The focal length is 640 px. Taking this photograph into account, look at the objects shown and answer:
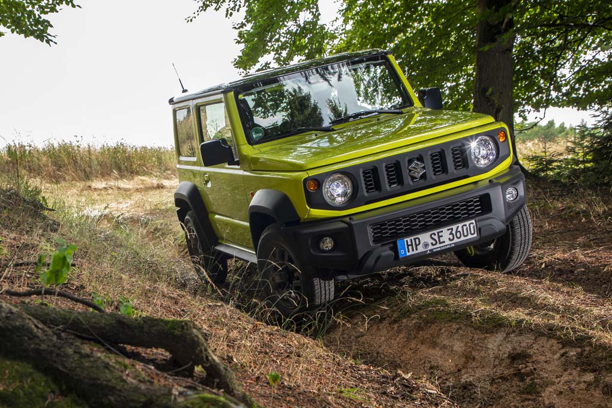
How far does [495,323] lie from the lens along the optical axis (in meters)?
4.72

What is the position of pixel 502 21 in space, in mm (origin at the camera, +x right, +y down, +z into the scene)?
(3138, -2908, 10297)

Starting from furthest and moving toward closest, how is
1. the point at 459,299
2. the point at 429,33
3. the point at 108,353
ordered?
the point at 429,33, the point at 459,299, the point at 108,353

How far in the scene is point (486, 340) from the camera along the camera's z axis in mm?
4562

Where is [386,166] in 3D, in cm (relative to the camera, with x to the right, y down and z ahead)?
(61, -29, 491)

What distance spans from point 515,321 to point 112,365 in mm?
3149

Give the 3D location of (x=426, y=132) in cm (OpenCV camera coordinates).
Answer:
(95, -56, 507)

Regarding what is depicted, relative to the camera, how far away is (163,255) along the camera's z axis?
7172 millimetres

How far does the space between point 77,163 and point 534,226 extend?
12287mm

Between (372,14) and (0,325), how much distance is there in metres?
11.5

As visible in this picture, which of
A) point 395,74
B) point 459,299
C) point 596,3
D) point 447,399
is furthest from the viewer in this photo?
point 596,3

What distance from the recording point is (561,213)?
8.78 metres

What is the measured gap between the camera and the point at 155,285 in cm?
522

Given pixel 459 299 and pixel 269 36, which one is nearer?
pixel 459 299

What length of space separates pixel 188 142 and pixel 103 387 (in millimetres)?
5166

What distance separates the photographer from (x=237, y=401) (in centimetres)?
266

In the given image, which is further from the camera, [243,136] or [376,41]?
[376,41]

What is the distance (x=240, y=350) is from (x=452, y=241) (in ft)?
6.19

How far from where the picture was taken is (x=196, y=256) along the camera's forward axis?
7543 mm

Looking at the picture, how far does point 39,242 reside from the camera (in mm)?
5980

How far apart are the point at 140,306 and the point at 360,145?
1996 mm

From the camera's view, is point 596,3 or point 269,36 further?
point 269,36

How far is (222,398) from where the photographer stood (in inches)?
93.7
